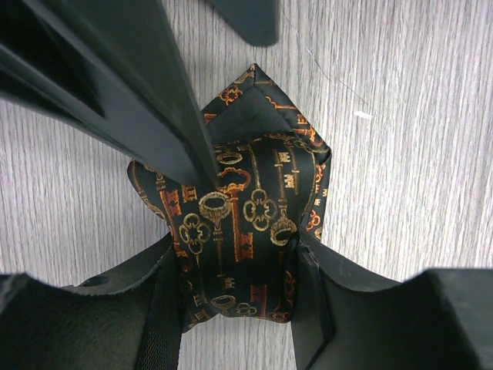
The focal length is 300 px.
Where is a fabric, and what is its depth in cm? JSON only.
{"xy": [235, 230], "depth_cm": 10.6}
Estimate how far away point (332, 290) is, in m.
0.07
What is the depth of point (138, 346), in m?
0.07
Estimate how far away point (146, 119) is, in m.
0.07
